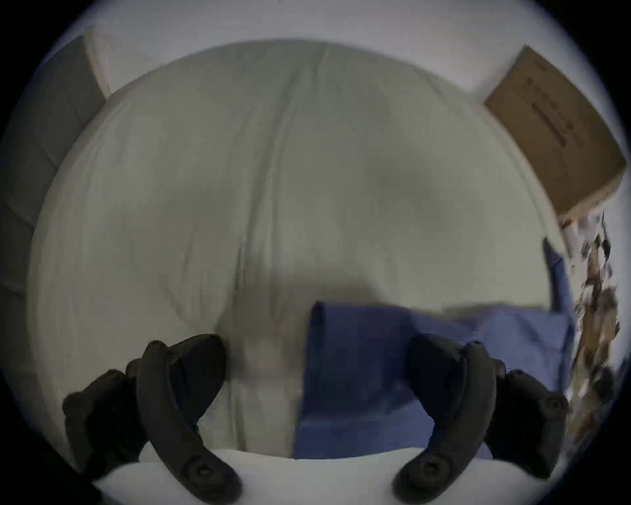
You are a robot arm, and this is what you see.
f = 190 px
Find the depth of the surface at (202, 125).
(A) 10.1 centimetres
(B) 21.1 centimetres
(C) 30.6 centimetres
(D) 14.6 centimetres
(A)
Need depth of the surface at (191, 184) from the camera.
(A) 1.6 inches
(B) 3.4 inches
(B)
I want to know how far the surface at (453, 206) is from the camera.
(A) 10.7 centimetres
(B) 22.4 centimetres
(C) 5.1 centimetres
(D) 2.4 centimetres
(A)
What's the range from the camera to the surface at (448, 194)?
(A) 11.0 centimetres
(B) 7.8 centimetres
(A)
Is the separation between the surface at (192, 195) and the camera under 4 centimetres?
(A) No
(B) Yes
(A)
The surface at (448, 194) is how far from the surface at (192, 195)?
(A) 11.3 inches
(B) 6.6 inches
(B)
